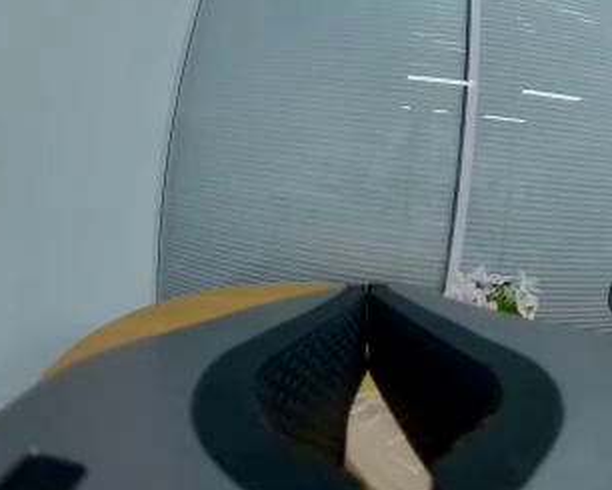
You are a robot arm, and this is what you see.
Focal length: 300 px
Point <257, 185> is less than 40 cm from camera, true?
No
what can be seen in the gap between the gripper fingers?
a pale beige object
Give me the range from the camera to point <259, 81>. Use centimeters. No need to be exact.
94
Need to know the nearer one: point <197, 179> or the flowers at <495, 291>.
flowers at <495, 291>
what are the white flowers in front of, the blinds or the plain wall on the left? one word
blinds
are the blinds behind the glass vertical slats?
no, the slats are horizontal
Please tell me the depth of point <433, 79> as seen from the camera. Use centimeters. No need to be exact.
79
